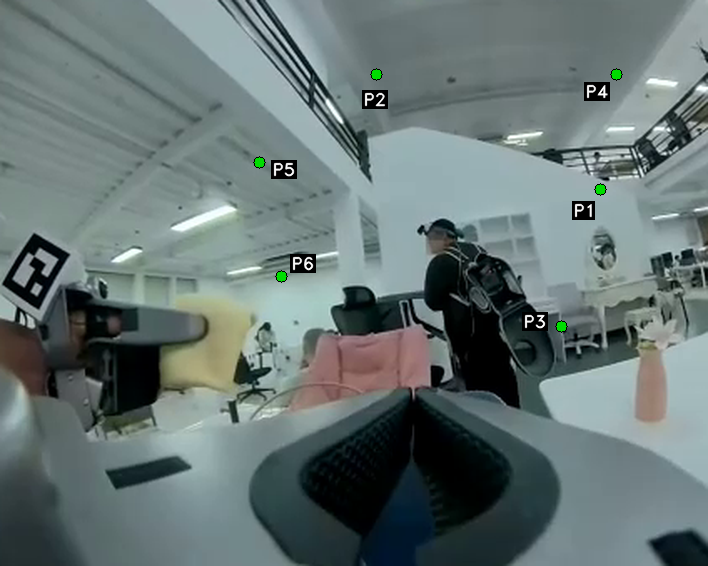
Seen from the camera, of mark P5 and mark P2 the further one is mark P2.
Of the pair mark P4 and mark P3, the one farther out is mark P4.
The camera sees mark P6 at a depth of 5.97 m.
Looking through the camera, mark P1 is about 2.41 m away.
